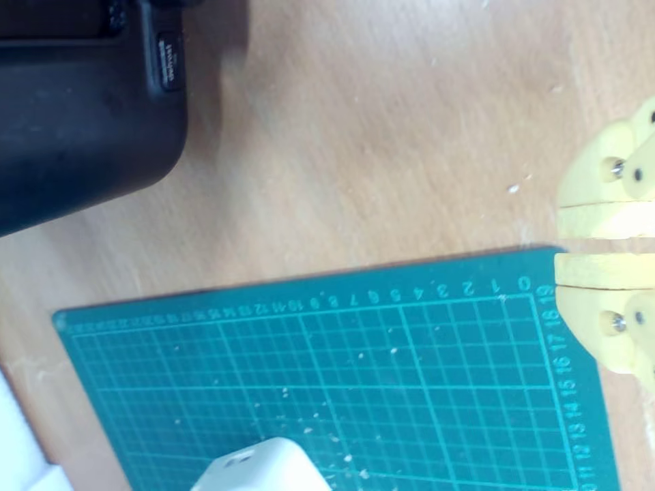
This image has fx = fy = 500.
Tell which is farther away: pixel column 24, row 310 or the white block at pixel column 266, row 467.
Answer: Pixel column 24, row 310 lies farther out.
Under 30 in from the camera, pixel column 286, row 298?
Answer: yes
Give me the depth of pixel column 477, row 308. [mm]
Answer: Depth: 308 mm.
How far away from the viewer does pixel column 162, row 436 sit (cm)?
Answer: It's 47.1 cm away.
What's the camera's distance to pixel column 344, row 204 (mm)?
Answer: The camera is 324 mm from pixel column 344, row 204.
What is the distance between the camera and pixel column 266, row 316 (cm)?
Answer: Its depth is about 37.5 cm.
